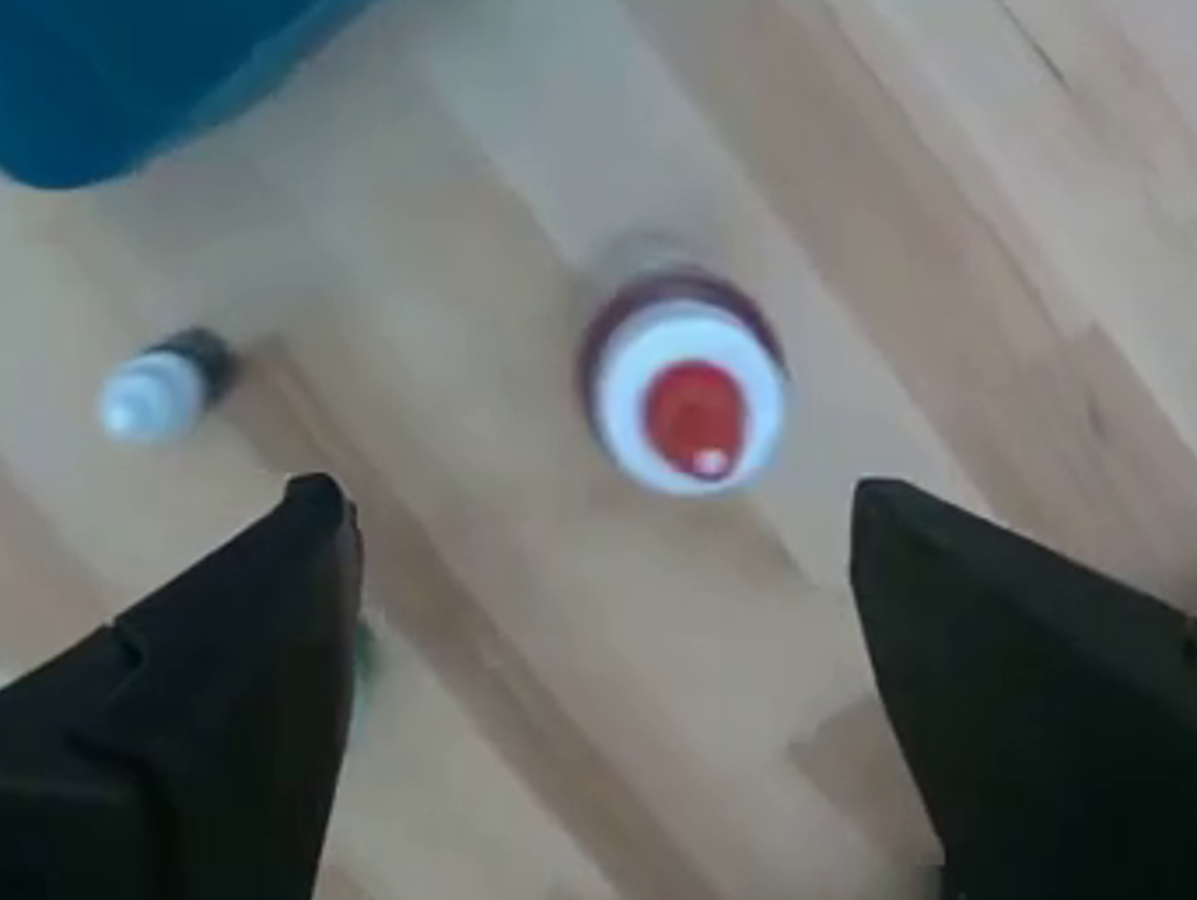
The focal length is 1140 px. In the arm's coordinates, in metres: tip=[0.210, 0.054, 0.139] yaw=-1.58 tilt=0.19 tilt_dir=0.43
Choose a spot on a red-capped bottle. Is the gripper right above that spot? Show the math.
Red-capped bottle: pixel (684, 383)
Where the gripper would land: (606, 370)
Error right in the image ≈ 0.011 m
Error up in the image ≈ -0.001 m
Image right, in the arm's axes = (cos(yaw), sin(yaw)) = (cos(-1.58), sin(-1.58)) = (-0.009, -1.000)
Image up, in the arm's axes = (-sin(yaw), cos(yaw)) = (1.000, -0.009)
Move = error right × image right + error up × image up = 0.011 × (-0.009, -1.000) + (-0.001) × (1.000, -0.009) = (-0.001, -0.011) m
Target = tip + move = (0.210, 0.054) + (-0.001, -0.011) = (0.209, 0.043) m
Distance to move = √((-0.001)² + (-0.011)²) = 0.011 m
Lined up (within 0.02 m)? 0.011 < 0.02, so yes
